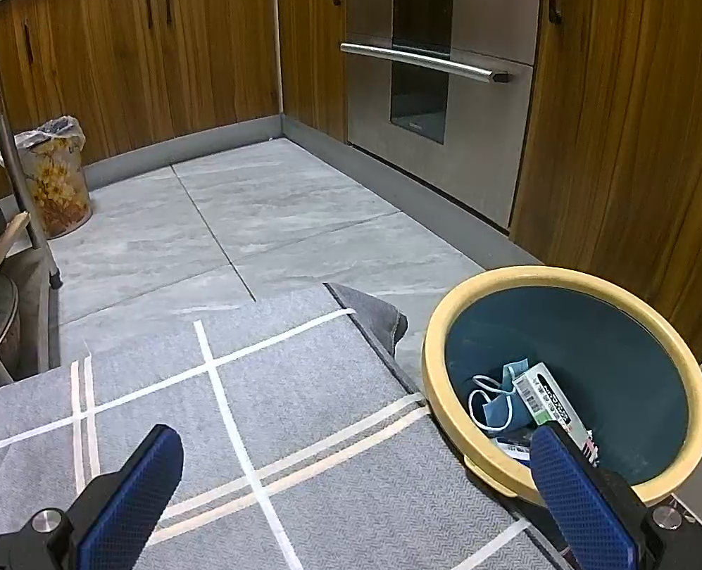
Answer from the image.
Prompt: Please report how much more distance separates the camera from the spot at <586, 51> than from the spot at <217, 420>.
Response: ~7.2 inches

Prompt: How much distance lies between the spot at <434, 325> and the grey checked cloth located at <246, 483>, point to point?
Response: ~7.4 inches

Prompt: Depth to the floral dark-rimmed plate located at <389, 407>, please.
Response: I can't answer that: there isn't a floral dark-rimmed plate in the photo.

